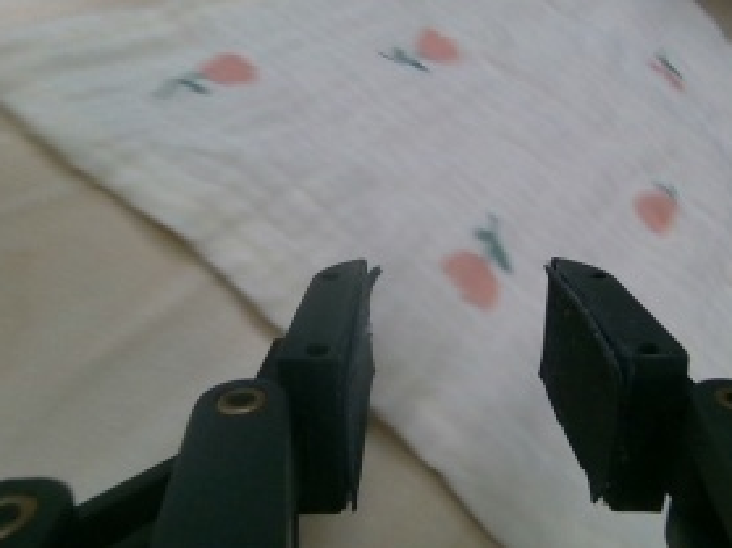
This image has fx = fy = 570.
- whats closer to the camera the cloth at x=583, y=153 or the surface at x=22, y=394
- the surface at x=22, y=394
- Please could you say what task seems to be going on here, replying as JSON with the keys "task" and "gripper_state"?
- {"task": "apparently approaching or handling a white patterned cloth", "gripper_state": "open"}
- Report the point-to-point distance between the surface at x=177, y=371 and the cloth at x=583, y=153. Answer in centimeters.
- ~15.2 centimeters
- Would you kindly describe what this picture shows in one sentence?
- The open black jaws of a gripper are seen above a white cloth printed with pinkish-red fruit-like shapes with green leaves, which lies on a plain beige surface.
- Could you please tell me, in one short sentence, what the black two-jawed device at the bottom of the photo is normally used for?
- It is normally used for grasping and holding objects.
